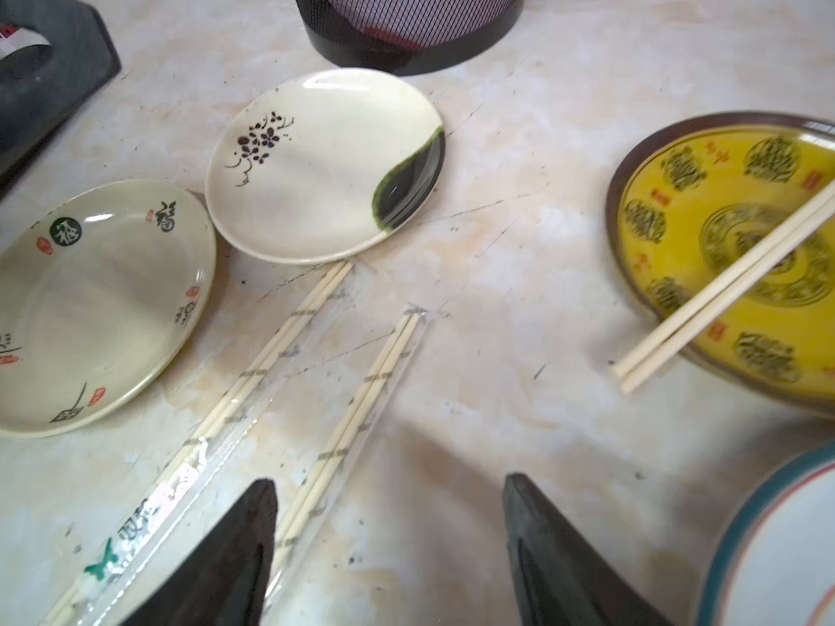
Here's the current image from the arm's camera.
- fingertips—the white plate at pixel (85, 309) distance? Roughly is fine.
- 223 mm
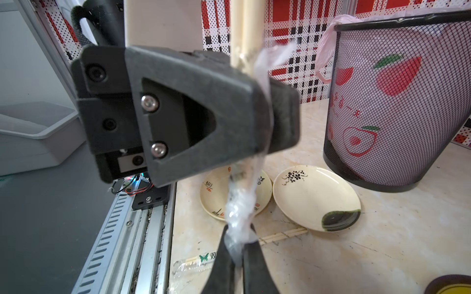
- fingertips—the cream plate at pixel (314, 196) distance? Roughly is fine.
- 282 mm
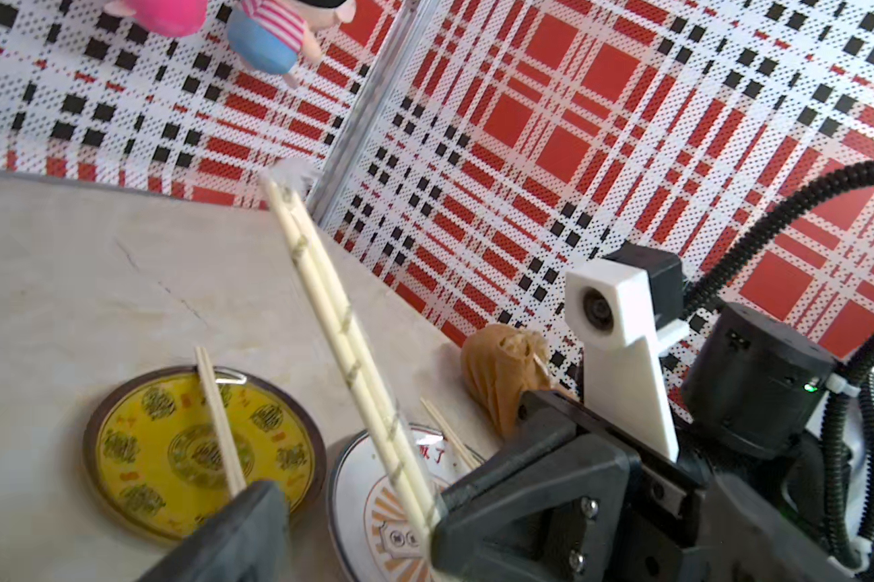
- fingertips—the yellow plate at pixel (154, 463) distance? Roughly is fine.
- 302 mm
